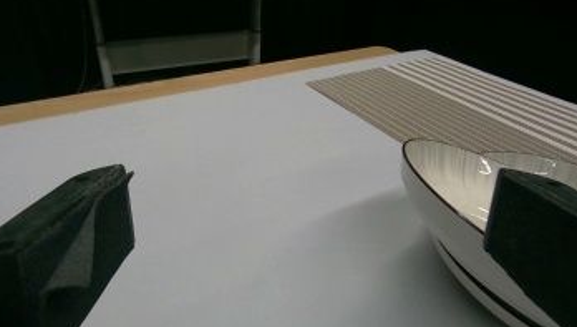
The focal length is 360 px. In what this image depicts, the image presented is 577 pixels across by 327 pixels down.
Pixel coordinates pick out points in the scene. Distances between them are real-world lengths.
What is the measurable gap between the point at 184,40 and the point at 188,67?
0.443 feet

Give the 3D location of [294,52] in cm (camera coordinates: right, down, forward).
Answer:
(2.9, -60.9, 197.0)

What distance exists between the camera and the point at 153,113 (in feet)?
1.306

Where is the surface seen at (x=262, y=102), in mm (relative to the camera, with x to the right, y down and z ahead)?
(-32, -76, 446)

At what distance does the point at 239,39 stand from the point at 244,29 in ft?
0.180

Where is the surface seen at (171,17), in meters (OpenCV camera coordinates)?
(-0.531, -0.662, 1.600)

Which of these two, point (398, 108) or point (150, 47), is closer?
point (398, 108)

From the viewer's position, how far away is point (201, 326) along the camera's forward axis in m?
0.198

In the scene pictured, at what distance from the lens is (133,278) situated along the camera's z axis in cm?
21.9

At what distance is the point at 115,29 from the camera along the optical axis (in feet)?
4.908

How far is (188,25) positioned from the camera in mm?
1660

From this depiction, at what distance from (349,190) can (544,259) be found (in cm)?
23.7

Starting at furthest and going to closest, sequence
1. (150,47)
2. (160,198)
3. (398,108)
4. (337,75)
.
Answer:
(150,47), (337,75), (398,108), (160,198)

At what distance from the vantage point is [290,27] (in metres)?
1.892

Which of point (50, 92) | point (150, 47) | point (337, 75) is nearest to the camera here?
point (337, 75)

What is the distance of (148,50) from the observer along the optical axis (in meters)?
1.603

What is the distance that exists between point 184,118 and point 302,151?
0.139 m

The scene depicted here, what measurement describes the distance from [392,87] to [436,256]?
12.18 inches

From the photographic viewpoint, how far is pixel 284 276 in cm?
23.3

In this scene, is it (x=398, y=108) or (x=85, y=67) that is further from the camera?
(x=85, y=67)

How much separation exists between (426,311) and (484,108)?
34.4 cm

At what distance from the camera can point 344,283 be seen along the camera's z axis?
23.3 cm
